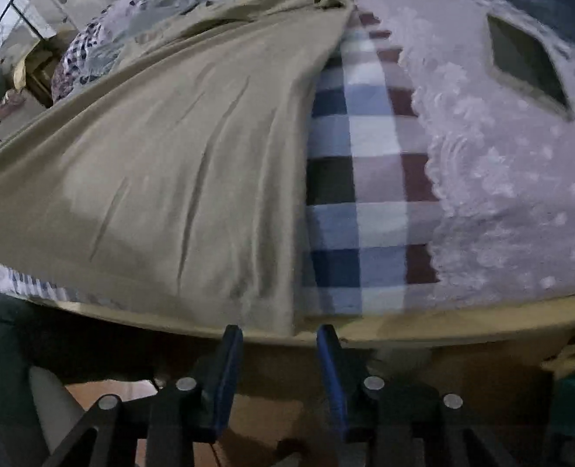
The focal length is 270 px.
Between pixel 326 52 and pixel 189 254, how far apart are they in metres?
0.159

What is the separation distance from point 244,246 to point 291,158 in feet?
0.161

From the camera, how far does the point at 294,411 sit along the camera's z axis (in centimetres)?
53.8

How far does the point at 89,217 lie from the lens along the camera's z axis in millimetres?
167

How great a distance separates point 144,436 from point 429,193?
14.0cm

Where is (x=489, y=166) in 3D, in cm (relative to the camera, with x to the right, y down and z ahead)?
(9.6, -3.5, 10.0)

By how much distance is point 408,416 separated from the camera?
58mm

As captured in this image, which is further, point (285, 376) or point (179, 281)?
point (285, 376)

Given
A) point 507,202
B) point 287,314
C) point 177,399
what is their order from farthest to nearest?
point 287,314 → point 507,202 → point 177,399

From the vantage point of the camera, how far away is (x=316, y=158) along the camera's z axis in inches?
5.00

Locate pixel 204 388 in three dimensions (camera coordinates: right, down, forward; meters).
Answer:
(-0.026, 0.048, 0.072)

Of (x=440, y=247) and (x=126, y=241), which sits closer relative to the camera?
(x=440, y=247)

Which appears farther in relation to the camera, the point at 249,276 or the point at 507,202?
the point at 249,276

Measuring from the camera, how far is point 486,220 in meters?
0.093

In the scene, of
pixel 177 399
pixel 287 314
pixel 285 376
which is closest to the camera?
pixel 177 399

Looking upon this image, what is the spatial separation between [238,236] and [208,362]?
0.219ft

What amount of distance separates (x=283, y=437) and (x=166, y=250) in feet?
1.999

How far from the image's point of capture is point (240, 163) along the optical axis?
14.0cm

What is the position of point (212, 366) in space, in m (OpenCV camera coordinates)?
(-0.026, 0.045, 0.082)

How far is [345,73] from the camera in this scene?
14.7 cm

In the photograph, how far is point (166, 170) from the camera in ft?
0.499

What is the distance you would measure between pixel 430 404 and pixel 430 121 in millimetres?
128

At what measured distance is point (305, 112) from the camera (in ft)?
0.442
